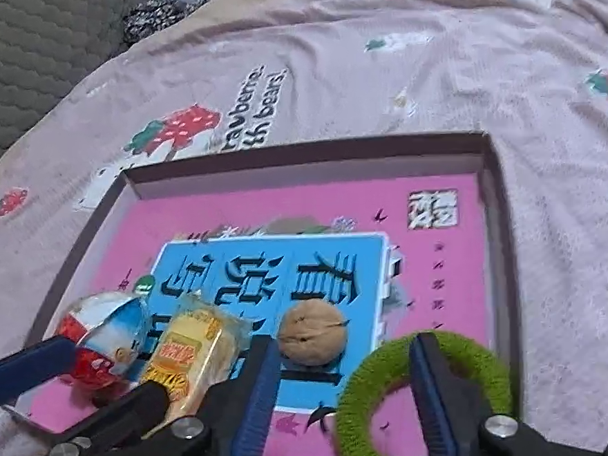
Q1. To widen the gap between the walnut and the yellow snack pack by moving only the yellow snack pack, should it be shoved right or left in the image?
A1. Left

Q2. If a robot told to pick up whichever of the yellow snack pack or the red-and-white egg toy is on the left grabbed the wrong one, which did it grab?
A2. The yellow snack pack

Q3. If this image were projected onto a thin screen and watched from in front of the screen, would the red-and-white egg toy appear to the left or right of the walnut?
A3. Left

